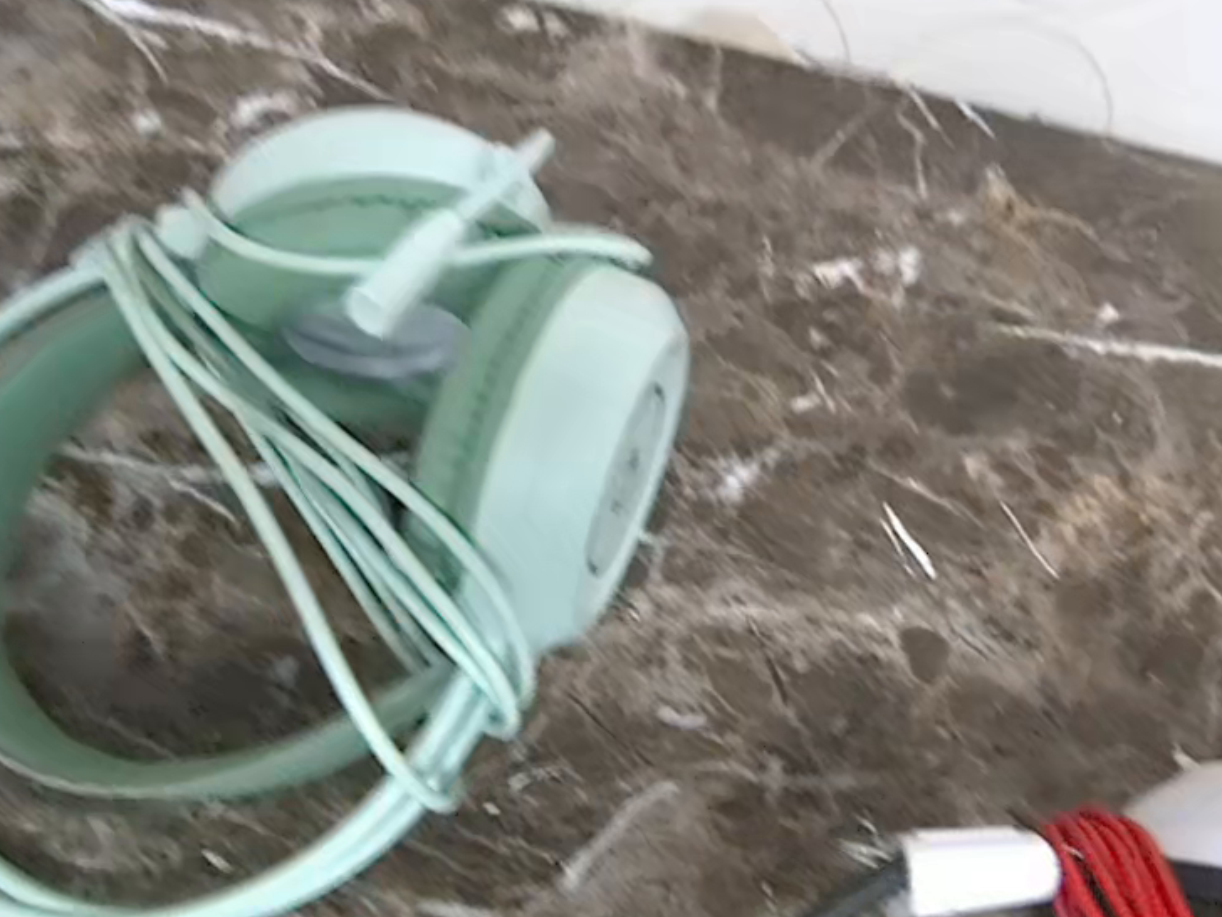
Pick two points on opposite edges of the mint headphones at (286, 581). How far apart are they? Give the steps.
Real size ≈ 17.4 cm
Endpoints: (67, 269), (446, 807)
Size in pixels = √((446 - 67)² + (807 - 269)²) = 658 px
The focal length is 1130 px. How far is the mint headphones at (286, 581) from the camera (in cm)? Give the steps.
Distance = focal length × real size / size in pixels = 1130 × 17.4 / 658 = 29.9 cm
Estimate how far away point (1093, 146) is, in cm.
45.9
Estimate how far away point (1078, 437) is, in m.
0.40
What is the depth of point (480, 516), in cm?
26.5
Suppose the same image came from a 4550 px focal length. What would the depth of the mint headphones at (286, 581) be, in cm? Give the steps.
Distance = focal length × real size / size in pixels = 4550 × 17.4 / 658 = 120.3 cm
